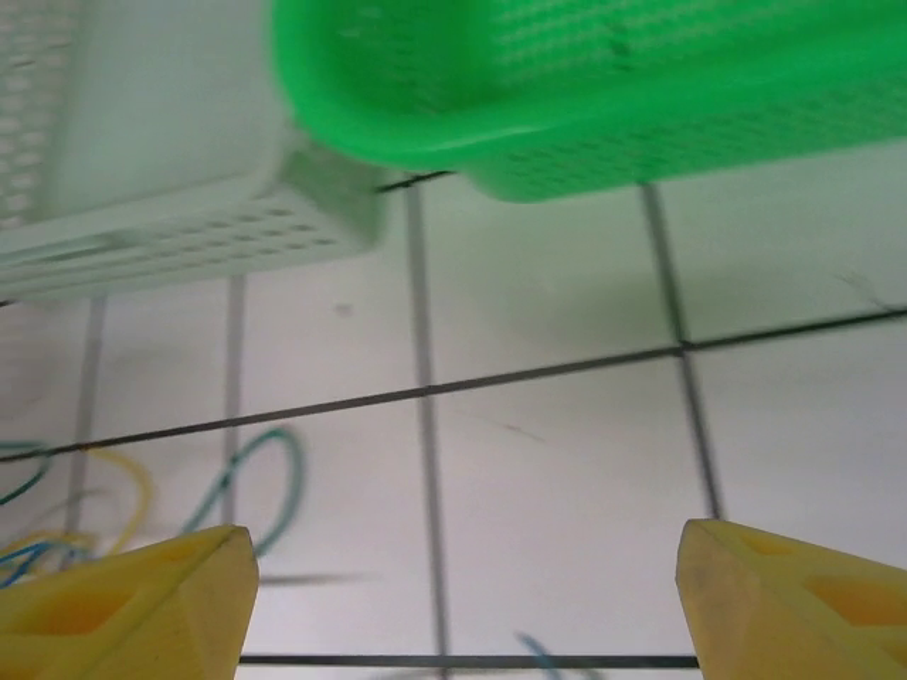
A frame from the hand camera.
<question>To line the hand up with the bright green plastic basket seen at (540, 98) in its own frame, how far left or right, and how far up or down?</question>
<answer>0.018 m right, 0.066 m up.</answer>
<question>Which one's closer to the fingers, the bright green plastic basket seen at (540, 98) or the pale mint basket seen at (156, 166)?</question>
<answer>The bright green plastic basket.</answer>
